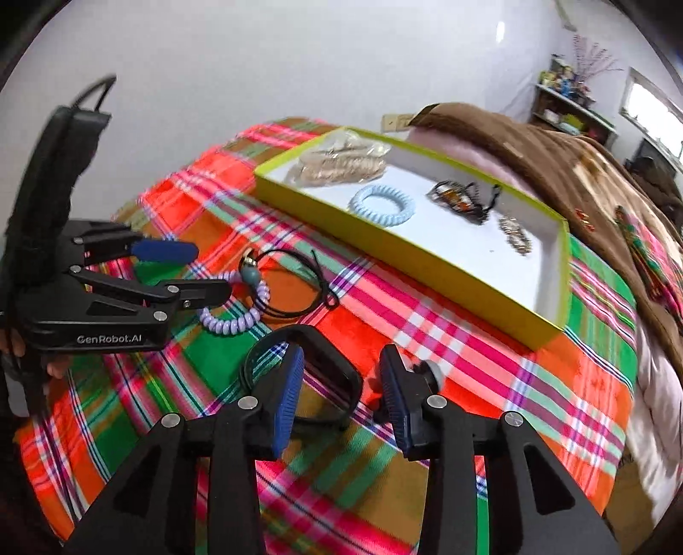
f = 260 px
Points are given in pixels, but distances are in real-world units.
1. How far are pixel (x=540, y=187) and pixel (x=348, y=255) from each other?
around 13.9 inches
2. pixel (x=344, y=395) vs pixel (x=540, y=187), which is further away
pixel (x=540, y=187)
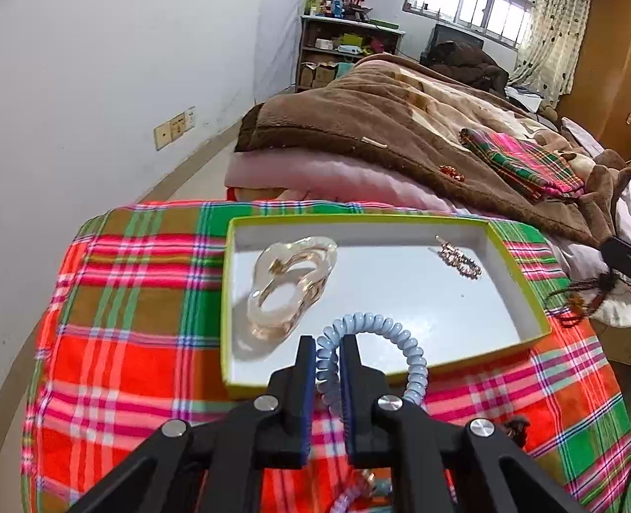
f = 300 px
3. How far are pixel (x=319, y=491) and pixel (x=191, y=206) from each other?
around 11.5 inches
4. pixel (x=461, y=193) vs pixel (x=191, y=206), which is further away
pixel (x=461, y=193)
